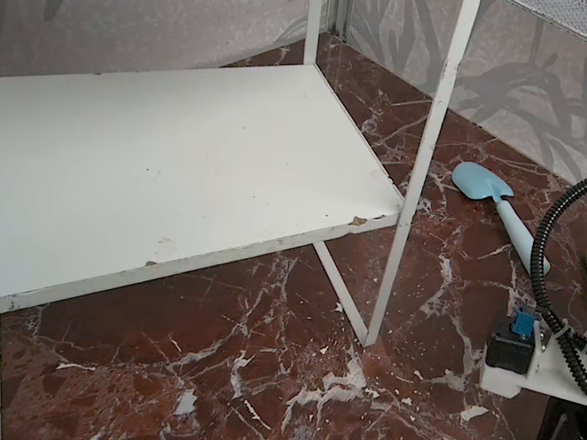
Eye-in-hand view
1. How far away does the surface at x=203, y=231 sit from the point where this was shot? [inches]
13.3 in
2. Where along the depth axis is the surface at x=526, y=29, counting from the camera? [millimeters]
711 mm
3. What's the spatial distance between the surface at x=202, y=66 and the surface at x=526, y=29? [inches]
19.6 in
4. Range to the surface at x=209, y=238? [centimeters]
33.3 cm
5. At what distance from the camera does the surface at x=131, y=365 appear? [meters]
0.458 m
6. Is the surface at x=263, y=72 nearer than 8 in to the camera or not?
no
